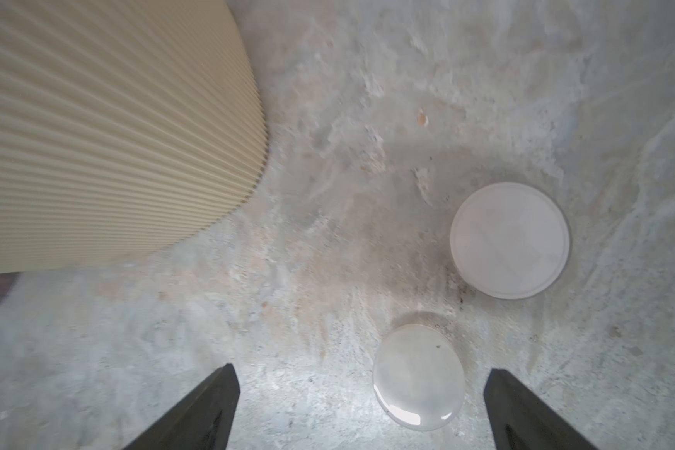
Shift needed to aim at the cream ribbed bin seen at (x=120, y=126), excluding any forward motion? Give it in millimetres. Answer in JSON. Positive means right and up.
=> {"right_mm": -99, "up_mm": 76}
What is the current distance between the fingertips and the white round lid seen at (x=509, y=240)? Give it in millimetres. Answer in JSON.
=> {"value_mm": 125}
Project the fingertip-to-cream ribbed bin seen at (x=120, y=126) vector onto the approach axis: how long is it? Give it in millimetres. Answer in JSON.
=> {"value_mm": 50}
